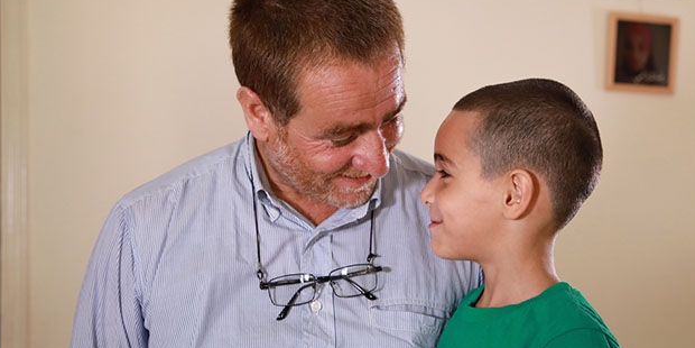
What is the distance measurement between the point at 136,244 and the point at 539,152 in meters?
0.72

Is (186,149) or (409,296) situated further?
(186,149)

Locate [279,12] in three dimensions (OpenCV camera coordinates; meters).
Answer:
(-0.12, -0.28, 1.46)

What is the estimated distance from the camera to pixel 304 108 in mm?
1444

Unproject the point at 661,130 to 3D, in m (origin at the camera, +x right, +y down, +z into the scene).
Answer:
(1.09, -0.15, 2.91)

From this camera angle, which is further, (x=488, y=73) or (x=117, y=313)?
(x=488, y=73)

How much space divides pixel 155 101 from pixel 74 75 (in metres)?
0.24

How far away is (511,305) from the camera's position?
141 cm

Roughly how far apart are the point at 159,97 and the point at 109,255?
3.67 ft

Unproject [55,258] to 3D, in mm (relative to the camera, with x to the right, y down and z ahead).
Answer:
(-856, 248, 2496)

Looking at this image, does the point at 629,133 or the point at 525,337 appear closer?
the point at 525,337

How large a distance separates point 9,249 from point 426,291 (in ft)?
4.79

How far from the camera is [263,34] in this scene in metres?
1.47

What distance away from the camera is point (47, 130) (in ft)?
8.08

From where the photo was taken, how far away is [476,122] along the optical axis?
148 centimetres

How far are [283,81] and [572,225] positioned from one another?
1691 millimetres

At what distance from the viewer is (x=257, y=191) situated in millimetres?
1517

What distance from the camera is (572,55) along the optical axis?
2819mm

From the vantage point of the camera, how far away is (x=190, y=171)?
1.56 meters

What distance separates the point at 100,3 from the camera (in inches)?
97.1

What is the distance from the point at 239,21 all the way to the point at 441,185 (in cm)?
47
